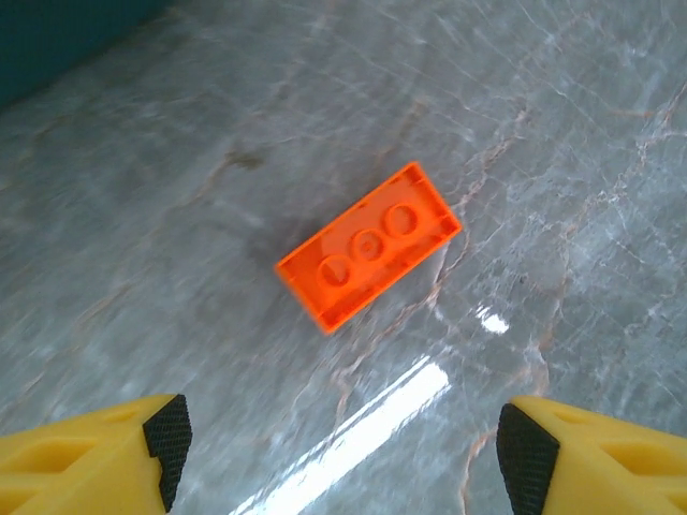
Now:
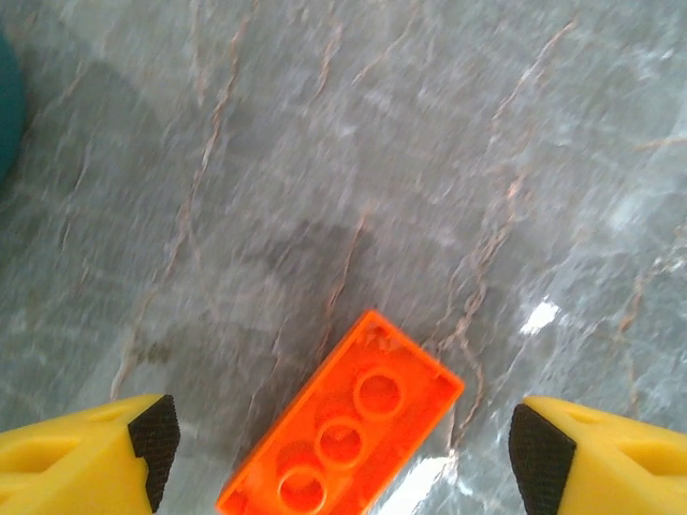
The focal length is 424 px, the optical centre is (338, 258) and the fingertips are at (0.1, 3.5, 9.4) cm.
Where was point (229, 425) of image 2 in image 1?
[286, 227]
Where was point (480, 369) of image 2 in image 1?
[469, 233]
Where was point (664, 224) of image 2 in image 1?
[612, 168]
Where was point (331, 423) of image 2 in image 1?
[366, 230]
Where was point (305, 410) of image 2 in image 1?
[350, 217]
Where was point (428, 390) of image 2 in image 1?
[436, 226]
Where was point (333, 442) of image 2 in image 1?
[364, 244]
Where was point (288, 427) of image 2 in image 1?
[335, 226]
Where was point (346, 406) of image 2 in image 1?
[379, 221]
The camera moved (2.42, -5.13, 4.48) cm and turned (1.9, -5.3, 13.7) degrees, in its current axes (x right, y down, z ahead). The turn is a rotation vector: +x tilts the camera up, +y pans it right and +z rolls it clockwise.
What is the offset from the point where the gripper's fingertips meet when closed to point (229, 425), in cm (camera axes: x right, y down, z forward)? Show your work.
In image 1: (286, 227)
Lens distortion: small
Without the rotation = (286, 227) rotated by (-1.9, 5.3, -13.7) degrees = (321, 250)
Parallax in y = 250 − 425 = -175 px
Pixels from centre = 250 − 258 = -8 px
Depth = (focal length × move down − pixels from centre × move ahead) / parallax = (424 × (-5.13) − (-8) × 4.48) / (-175) = (-2175.12 − (-35.84)) / (-175) = -2139.28 / (-175) = 12.2 cm
Right of the camera = (x − centre x) × depth / focal length = (229 − 338) × 12.2 / 424 = -3.1 cm
Down from the camera = (y − centre y) × depth / focal length = (425 − 258) × 12.2 / 424 = 4.8 cm
Offset = (right, down, depth) − fingertips = (-3.1, 4.8, 12.2) − (0.1, 3.5, 9.4) = (-3.2, 1.3, 2.8) cm
Would closing now pinch that exact spot? no
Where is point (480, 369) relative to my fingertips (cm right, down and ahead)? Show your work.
In image 1: (469, 233)
Lens distortion: small
Without the rotation = (469, 233) rotated by (-1.9, 5.3, -13.7) degrees = (504, 210)
Parallax in y = 210 − 369 = -159 px
Pixels from centre = 210 − 258 = -48 px
Depth = (focal length × move down − pixels from centre × move ahead) / parallax = (424 × (-5.13) − (-48) × 4.48) / (-159) = (-2175.12 − (-215.04)) / (-159) = -1960.08 / (-159) = 12.3 cm
Right of the camera = (x − centre x) × depth / focal length = (480 − 338) × 12.3 / 424 = 4.1 cm
Down from the camera = (y − centre y) × depth / focal length = (369 − 258) × 12.3 / 424 = 3.2 cm
Offset = (right, down, depth) − fingertips = (4.1, 3.2, 12.3) − (0.1, 3.5, 9.4) = (4.0, -0.3, 2.9) cm
Would closing now pinch that exact spot? no
